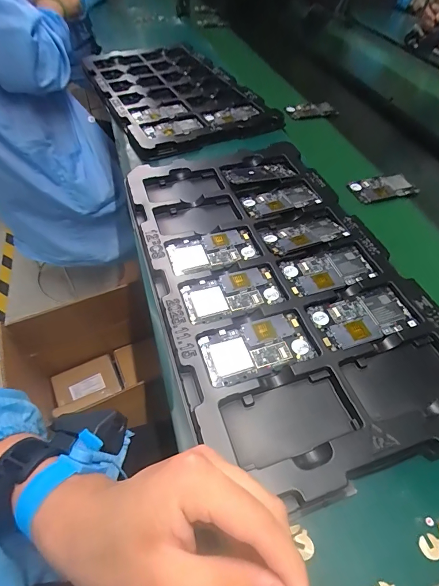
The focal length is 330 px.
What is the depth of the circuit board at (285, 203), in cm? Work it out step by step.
Opposite edges: (244, 208), (315, 192)
True size ≈ 12.2 cm
Apparent size = √((315 - 244)² + (208 - 192)²) = 73 px
Depth = focal length · true size / apparent size = 330 · 12.2 / 73 = 55.2 cm
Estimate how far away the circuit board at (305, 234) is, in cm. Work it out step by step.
Opposite edges: (267, 246), (342, 226)
True size ≈ 11.8 cm
Apparent size = √((342 - 267)² + (246 - 226)²) = 78 px
Depth = focal length · true size / apparent size = 330 · 11.8 / 78 = 49.9 cm
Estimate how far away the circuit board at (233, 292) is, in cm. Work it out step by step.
Opposite edges: (184, 306), (275, 281)
True size ≈ 12.5 cm
Apparent size = √((275 - 184)² + (306 - 281)²) = 94 px
Depth = focal length · true size / apparent size = 330 · 12.5 / 94 = 43.9 cm
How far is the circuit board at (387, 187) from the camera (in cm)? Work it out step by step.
Opposite edges: (346, 186), (419, 191)
True size ≈ 13.6 cm
Apparent size = √((419 - 346)² + (191 - 186)²) = 73 px
Depth = focal length · true size / apparent size = 330 · 13.6 / 73 = 61.5 cm
